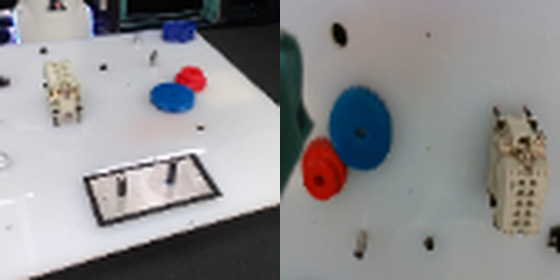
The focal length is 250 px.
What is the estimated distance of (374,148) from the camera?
333 mm
